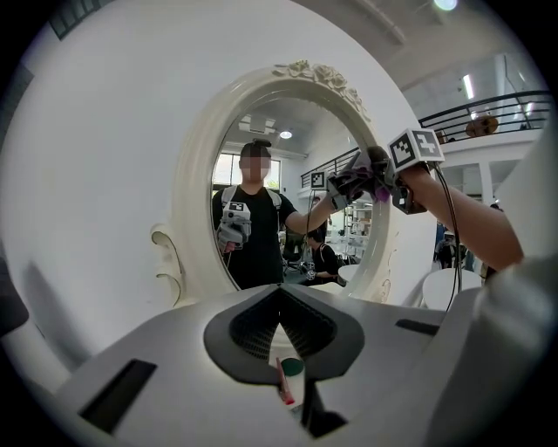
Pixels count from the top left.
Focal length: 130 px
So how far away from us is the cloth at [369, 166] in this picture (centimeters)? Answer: It's roughly 30.6 centimeters from the lens.
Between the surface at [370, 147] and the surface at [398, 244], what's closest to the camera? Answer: Closer: the surface at [370, 147]
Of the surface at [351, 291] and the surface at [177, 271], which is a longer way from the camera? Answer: The surface at [351, 291], I'd say.
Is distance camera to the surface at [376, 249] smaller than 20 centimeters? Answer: No
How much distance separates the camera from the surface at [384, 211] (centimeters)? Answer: Approximately 33.9 centimeters.
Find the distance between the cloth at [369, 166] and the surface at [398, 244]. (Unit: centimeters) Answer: approx 29.4 centimeters
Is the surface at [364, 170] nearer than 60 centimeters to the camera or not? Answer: Yes
